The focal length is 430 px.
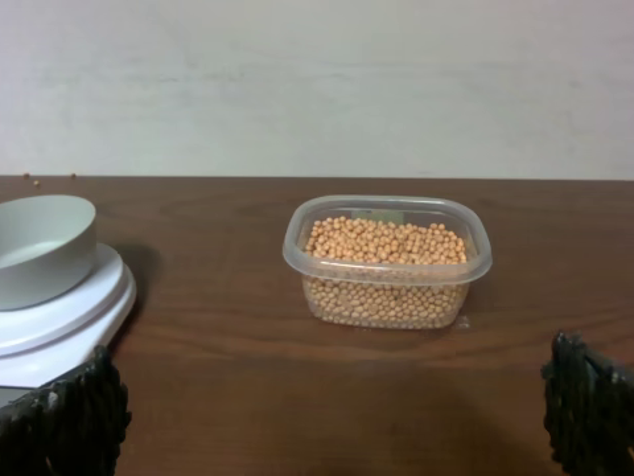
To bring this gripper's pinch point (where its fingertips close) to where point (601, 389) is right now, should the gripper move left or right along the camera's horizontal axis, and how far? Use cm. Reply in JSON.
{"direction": "right", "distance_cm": 4.8}

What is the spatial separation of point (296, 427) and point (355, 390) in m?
0.05

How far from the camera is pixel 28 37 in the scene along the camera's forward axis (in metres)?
0.56

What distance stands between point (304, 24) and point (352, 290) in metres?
0.36

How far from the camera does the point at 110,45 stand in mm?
556

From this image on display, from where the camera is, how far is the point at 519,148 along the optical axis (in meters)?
0.58

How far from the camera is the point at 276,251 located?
460 millimetres

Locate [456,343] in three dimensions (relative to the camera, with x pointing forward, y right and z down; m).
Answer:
(0.336, 0.110, 0.083)

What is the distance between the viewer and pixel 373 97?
56.1 centimetres

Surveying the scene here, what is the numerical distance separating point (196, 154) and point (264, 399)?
0.43m

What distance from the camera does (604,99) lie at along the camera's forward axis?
53.6cm

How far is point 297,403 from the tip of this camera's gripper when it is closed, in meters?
0.22

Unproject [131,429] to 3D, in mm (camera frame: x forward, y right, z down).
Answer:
(282, -122, 125)

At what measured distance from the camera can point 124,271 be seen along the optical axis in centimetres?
38.2

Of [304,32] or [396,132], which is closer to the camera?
[304,32]

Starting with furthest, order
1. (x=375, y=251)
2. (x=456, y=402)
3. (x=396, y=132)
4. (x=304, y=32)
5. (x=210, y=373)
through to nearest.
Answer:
(x=396, y=132) → (x=304, y=32) → (x=375, y=251) → (x=210, y=373) → (x=456, y=402)

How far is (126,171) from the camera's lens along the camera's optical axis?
65.0 centimetres

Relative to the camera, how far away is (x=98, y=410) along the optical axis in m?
0.09

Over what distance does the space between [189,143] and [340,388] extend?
17.46 inches

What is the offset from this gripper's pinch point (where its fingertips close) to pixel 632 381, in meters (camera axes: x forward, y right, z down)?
(-0.026, 0.050, -0.011)

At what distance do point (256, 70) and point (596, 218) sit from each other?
45.8 cm

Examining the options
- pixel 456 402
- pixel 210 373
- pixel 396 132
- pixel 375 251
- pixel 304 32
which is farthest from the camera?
pixel 396 132

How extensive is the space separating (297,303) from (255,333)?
0.05 metres

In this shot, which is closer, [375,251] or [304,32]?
[375,251]

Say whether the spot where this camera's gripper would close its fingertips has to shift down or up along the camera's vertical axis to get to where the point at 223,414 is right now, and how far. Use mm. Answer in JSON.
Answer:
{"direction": "down", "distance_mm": 84}

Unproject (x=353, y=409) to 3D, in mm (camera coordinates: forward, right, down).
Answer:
(289, 25, 115)
